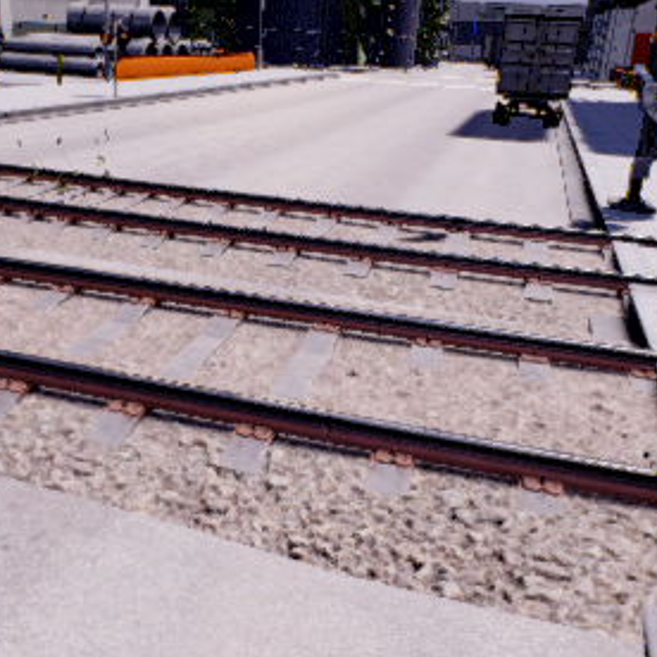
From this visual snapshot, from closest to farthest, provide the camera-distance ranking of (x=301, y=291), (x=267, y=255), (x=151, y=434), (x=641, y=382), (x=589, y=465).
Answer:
(x=589, y=465) → (x=151, y=434) → (x=641, y=382) → (x=301, y=291) → (x=267, y=255)

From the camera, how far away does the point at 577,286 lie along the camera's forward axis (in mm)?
9030

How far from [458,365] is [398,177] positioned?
10184 millimetres

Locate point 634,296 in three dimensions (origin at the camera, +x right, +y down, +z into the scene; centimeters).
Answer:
(317, -35, 826)

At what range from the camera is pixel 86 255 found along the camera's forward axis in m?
9.19

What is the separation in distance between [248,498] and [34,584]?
1.31 meters

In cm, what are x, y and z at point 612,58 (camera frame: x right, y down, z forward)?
(2596, -2505, 7220)

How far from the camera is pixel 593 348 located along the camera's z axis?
661 centimetres

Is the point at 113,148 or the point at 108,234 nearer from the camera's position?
the point at 108,234

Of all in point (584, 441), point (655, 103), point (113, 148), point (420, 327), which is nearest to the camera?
point (584, 441)

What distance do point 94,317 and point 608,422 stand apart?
4512mm

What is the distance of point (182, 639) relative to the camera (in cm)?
355

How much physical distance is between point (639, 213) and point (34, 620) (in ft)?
38.1

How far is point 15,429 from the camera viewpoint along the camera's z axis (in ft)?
16.6

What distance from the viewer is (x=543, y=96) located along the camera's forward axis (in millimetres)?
24349

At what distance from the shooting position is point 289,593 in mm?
3912

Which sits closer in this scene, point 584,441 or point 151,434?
point 151,434

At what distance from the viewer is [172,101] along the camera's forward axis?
29.9 m

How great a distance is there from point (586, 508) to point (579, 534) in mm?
240

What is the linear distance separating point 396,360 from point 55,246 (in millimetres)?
5098

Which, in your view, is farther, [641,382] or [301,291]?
[301,291]

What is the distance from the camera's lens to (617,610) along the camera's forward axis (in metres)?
3.96

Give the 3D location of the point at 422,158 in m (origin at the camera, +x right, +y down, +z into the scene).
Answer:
(2.25, -4.23, 19.00)
